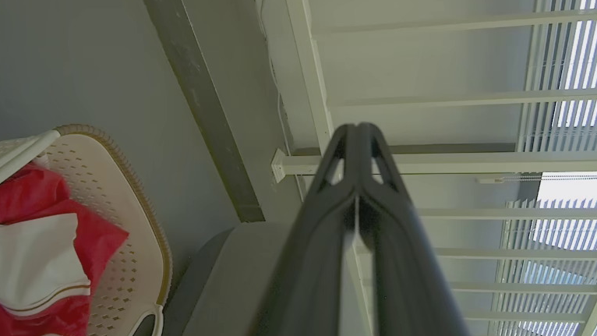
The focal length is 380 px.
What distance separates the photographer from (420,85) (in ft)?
3.46

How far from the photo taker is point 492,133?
3.426ft

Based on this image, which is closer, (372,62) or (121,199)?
(121,199)

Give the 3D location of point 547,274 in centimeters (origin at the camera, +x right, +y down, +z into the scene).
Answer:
(81.4, 35.3, 119.9)

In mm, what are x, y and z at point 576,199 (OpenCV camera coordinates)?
(806, 97, 1027)

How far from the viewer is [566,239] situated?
1.10 metres

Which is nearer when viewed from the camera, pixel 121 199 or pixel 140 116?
pixel 121 199

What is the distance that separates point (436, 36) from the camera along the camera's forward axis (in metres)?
0.95

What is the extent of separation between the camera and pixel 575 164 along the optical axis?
88.1cm

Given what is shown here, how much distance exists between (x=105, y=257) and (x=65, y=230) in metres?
0.07

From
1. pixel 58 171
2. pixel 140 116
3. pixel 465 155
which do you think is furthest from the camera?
pixel 465 155

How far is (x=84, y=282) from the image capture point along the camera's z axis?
0.48 m

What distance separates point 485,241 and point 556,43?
682mm

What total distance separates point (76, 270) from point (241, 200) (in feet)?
1.80

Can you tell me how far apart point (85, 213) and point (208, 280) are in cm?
28.4

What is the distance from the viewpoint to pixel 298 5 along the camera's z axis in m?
0.75

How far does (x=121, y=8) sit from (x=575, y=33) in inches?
35.27

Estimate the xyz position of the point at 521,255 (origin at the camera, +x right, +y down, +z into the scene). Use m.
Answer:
(0.689, 0.275, 1.143)

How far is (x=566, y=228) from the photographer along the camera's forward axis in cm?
107.2

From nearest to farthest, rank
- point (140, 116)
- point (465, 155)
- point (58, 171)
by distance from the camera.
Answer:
point (58, 171) → point (140, 116) → point (465, 155)

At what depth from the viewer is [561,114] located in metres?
0.85

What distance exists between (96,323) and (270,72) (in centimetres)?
71.2

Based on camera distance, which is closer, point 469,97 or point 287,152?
point 469,97
